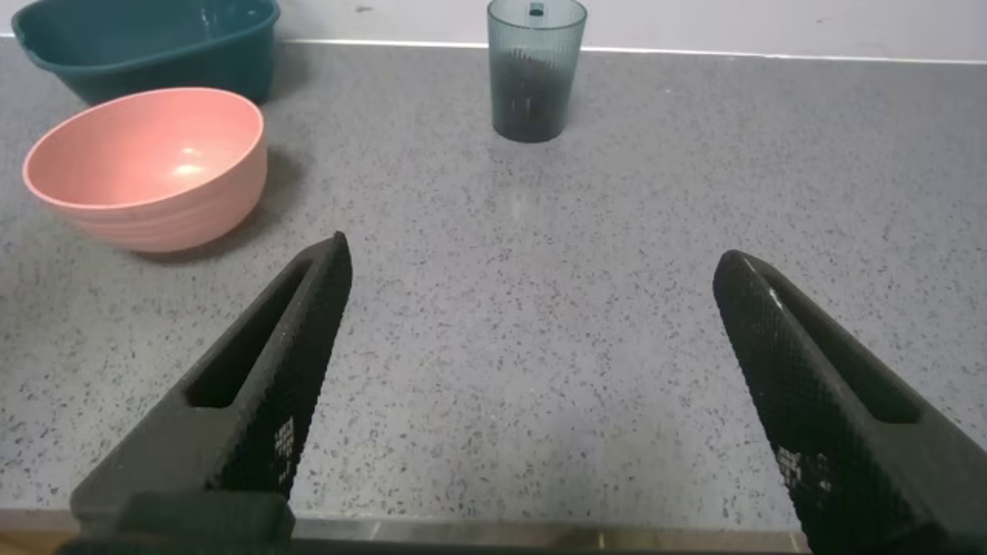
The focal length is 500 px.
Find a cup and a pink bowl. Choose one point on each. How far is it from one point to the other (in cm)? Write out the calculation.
Cup: at (537, 68), depth ~ 41.9 cm
Pink bowl: at (147, 167), depth ~ 39.0 cm
Offset in the image plane ~ 32.2 cm
Depth offset = 41.9 - 39.0 = 2.9 cm
Distance = sqrt(offset in the image plane**2 + depth offset**2) = sqrt(32.2**2 + 2.9**2) = 32.3 cm
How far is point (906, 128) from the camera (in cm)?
51.0
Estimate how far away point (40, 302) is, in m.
0.333
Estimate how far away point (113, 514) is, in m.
0.061
